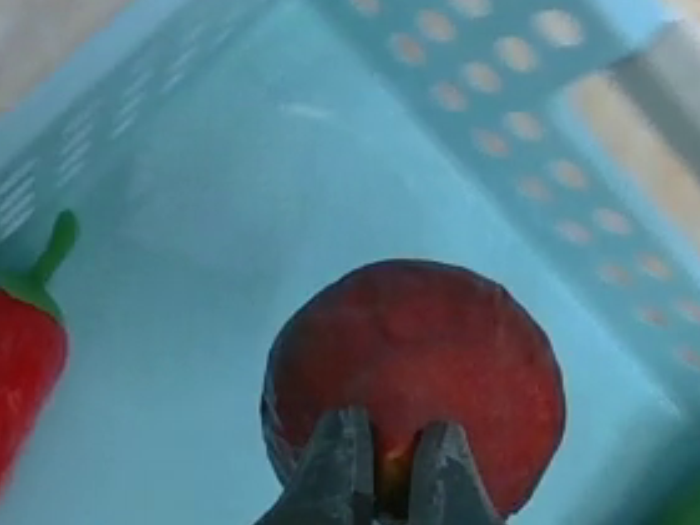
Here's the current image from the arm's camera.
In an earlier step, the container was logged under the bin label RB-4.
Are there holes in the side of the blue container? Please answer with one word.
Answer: Yes
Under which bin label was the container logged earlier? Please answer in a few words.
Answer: Bin label RB-4
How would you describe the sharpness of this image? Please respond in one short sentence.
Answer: The image is somewhat soft and blurry.
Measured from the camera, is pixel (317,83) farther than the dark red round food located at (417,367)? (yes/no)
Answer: yes
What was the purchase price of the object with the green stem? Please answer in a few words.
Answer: Cannot tell from the photo.
